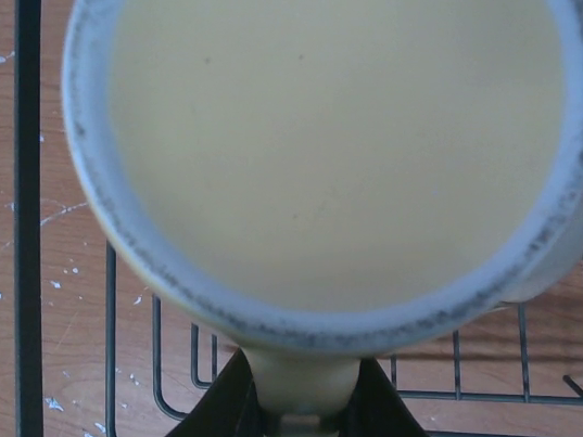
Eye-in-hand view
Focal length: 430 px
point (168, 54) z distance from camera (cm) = 5.6
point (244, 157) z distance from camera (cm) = 5.4
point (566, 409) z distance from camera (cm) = 21.4
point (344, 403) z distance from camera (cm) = 7.1
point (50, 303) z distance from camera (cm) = 26.1
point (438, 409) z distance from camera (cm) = 22.4
